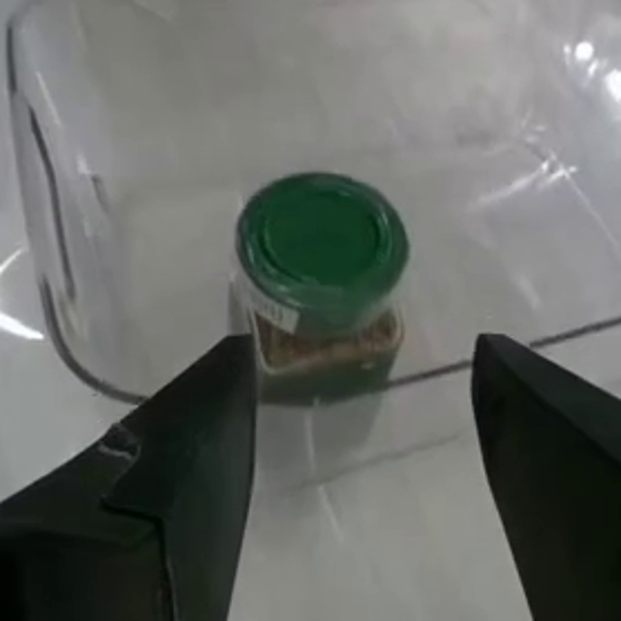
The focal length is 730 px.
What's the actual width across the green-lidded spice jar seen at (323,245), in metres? about 0.043 m
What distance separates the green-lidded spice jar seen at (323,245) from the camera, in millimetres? about 183 mm
